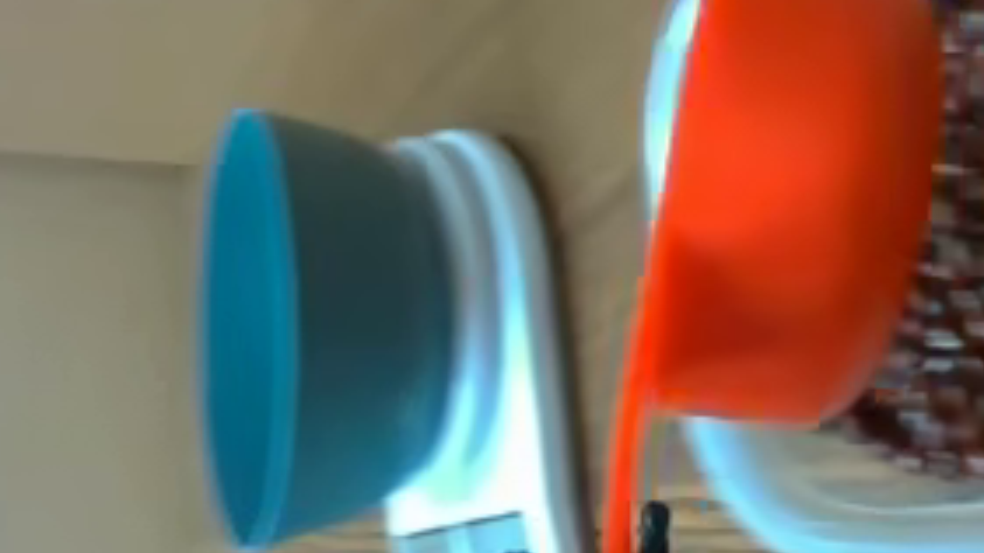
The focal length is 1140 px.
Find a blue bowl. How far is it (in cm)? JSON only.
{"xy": [327, 292], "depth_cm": 36.7}
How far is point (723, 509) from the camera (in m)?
0.333
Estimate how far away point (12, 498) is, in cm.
105.6
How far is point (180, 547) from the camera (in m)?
1.126
